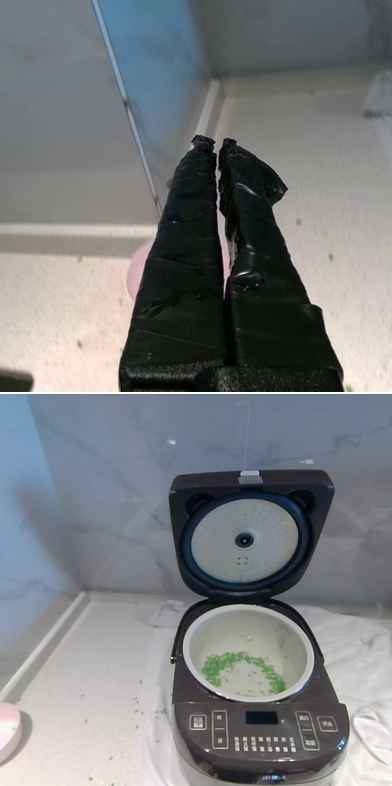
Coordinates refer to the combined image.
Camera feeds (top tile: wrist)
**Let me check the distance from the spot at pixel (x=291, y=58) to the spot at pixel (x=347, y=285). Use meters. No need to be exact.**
That's roughly 0.45 meters.

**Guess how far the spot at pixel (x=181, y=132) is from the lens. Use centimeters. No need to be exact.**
Somewhere near 57 centimeters.

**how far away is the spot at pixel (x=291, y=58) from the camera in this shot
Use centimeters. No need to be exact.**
Estimated at 74 centimeters.

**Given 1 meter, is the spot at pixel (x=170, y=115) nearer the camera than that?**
yes

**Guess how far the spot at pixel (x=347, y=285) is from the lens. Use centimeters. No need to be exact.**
It's 45 centimeters away.

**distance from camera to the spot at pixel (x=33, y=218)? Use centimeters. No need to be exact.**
Its depth is about 52 centimeters.

